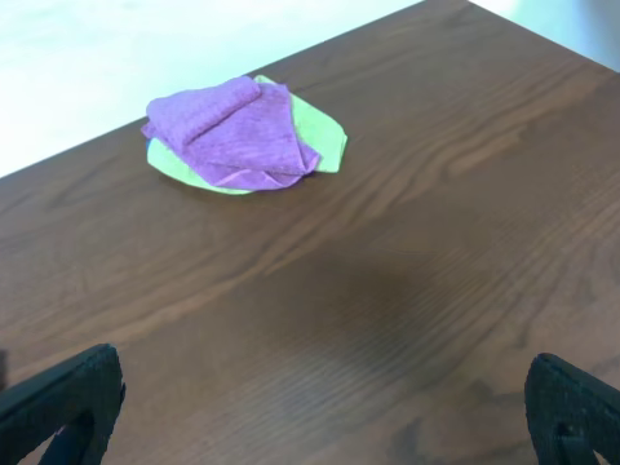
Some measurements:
(1) The point at 479,441 is how far from the camera?
Solution: 29.5 centimeters
(2) Out of the point at 20,43 and the point at 162,72, which one is the farther away?
Solution: the point at 162,72
(3) What depth would a depth sensor at the camera report for the point at 79,132?
Solution: 60.4 centimeters
(4) Work out whether the point at 134,199 or the point at 532,286 is the more distant one.
Solution: the point at 134,199
(5) Checking: how far is the point at 295,165 from my camera right now?
Solution: 44.3 centimeters
(6) What distance separates the point at 479,441 from the point at 295,165?
Solution: 29.8 centimeters
(7) what's the real distance the point at 20,43 to the point at 532,286
Solution: 63.9 centimeters
(8) If I drew a straight line from the point at 79,132 to the point at 134,199, how long would it be?
Solution: 18.6 centimeters
